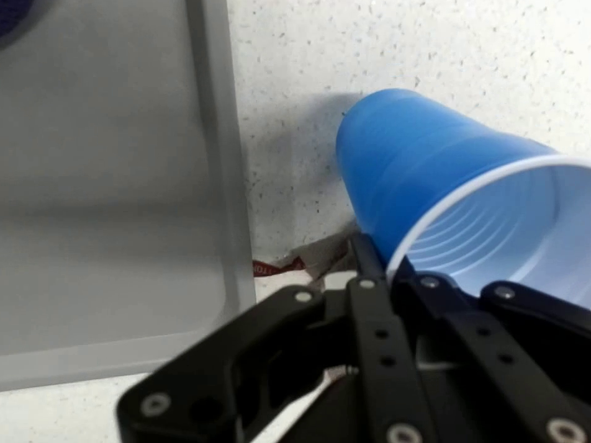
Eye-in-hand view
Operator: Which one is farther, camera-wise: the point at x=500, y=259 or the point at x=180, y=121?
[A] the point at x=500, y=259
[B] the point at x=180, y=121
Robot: B
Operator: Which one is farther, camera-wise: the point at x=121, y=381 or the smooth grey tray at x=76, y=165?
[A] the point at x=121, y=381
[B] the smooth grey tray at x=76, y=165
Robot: A
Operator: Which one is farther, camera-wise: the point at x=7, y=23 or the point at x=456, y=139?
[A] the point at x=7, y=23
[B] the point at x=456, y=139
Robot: A
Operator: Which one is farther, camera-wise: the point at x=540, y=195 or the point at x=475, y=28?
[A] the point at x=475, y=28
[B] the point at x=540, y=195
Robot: A
